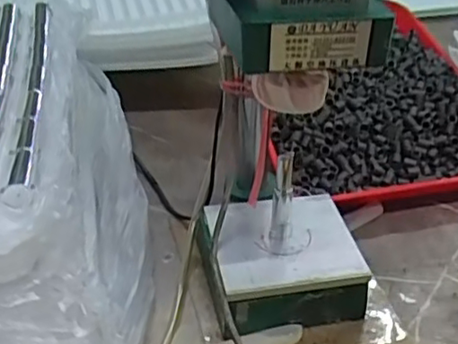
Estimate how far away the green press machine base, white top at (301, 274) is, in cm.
54.5
